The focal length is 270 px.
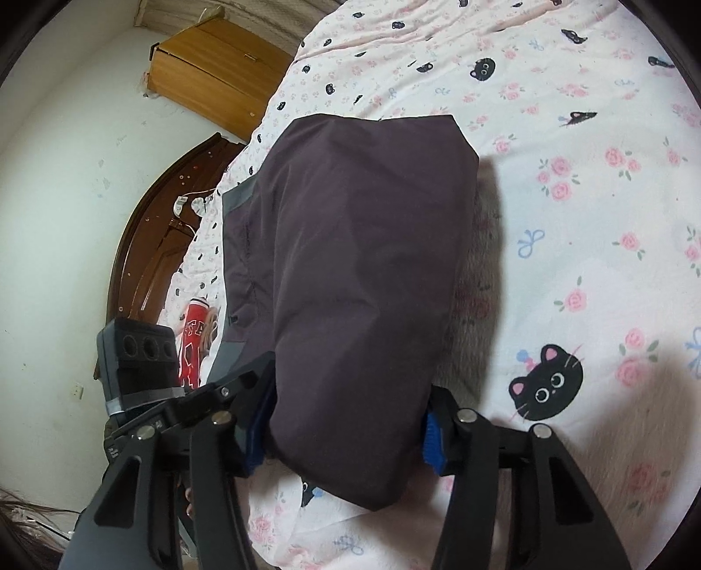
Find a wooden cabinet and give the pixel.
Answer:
[214,74]

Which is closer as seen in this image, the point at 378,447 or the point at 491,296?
the point at 378,447

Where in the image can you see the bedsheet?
(591, 219)

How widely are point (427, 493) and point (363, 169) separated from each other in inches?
5.60

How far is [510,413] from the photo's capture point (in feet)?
0.277

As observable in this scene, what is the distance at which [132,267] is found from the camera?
1.199m

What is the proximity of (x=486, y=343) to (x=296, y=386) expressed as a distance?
83mm

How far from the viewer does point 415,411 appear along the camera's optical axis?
0.087 metres

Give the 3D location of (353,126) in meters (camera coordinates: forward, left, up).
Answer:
(0.125, -0.006, 0.090)

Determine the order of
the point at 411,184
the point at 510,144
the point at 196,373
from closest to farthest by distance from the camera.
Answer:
the point at 411,184 → the point at 510,144 → the point at 196,373

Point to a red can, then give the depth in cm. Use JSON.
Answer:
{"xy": [192, 342], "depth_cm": 49.5}

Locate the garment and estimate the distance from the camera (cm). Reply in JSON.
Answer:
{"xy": [359, 245], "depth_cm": 9.6}

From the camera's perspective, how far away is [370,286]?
0.303 feet

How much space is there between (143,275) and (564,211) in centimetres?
166.1

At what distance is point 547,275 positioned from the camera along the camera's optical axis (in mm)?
96

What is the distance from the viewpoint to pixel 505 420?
8.4 cm

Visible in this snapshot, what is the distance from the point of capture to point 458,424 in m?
0.074

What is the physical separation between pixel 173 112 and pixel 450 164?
2.167 m

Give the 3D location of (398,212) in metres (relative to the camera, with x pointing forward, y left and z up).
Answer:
(0.103, -0.022, 0.033)

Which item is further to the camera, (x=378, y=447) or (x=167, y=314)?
(x=167, y=314)

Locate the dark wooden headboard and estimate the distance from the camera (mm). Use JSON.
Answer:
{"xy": [149, 263], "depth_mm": 1241}

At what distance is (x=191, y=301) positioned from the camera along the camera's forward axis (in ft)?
1.816
